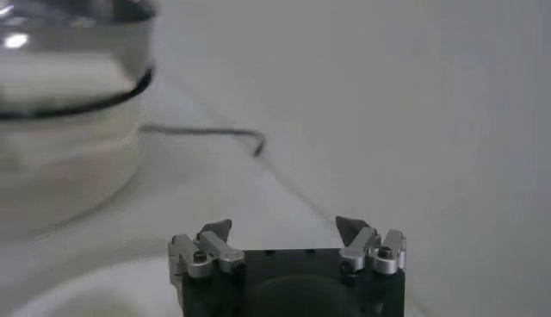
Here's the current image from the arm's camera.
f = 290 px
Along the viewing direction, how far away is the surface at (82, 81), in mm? Close to 225 mm.
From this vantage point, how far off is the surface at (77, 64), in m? I'd say 0.22 m.
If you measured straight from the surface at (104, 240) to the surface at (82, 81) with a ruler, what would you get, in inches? Close to 7 in.
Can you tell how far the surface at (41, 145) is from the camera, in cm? Roughly 24 cm from the viewpoint.
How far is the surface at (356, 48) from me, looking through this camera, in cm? It's roughly 36 cm from the lens.
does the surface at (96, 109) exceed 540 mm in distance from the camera no
